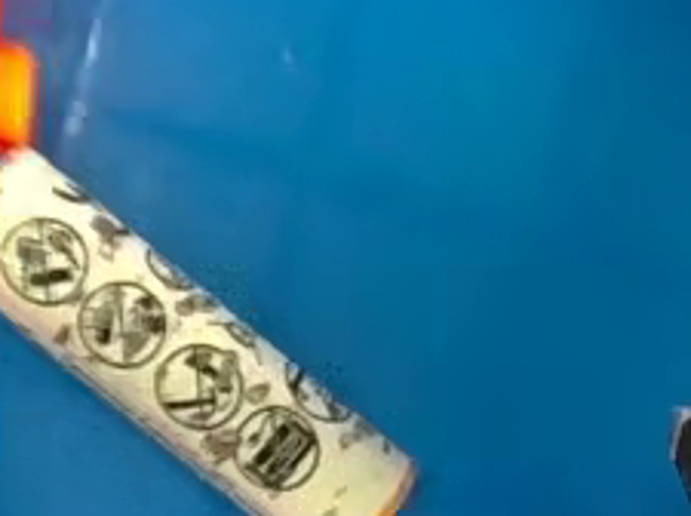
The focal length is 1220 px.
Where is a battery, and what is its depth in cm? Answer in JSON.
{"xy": [26, 241], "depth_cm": 11.1}
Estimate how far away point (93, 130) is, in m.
0.121
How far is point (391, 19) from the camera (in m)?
0.124
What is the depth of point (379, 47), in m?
0.124
